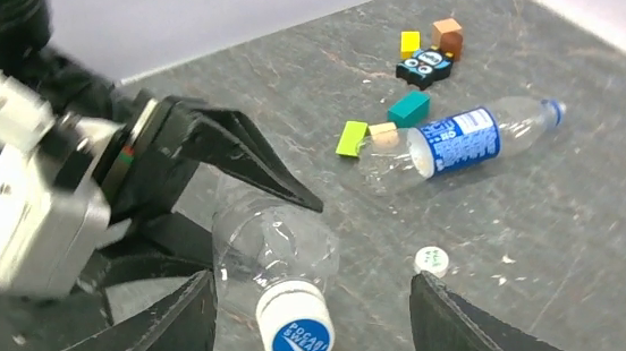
Input: If a level laser beam moves upward across the image from its bottom, which of the small white cap near (429, 257) or the bottle near (406, 155) does it cross first?
(A) the bottle (B) the small white cap
Output: B
Input: Is it true that the small white cap near (429, 257) is anywhere but the left half of the image?
(A) no (B) yes
Output: B
